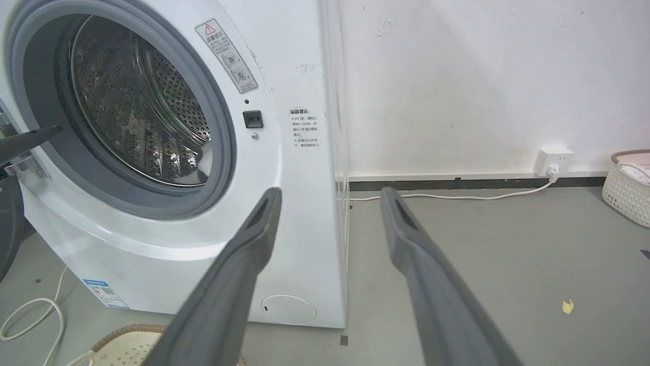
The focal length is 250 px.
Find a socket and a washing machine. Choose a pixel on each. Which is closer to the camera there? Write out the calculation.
Socket: pixel (554, 155), depth ≈ 80.2 cm
Washing machine: pixel (170, 149), depth ≈ 62.6 cm
Depths: 62.6 < 80.2
Answer: washing machine
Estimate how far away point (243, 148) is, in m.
0.351
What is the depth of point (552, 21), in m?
0.608
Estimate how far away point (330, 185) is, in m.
0.345
